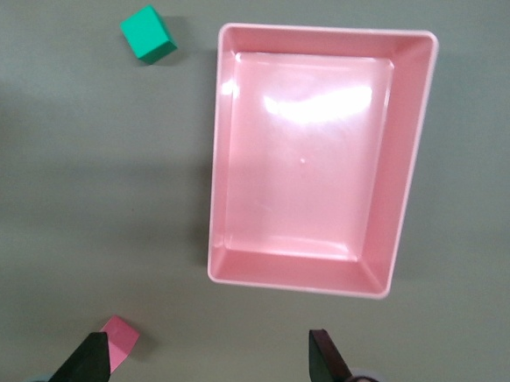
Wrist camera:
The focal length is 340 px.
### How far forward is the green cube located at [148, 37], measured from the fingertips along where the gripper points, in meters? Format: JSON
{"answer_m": 0.310}

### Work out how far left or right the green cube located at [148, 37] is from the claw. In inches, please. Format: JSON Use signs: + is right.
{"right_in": -3.8}

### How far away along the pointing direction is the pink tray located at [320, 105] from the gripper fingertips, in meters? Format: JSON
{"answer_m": 0.342}

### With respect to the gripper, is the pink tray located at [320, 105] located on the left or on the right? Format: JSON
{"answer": "right"}

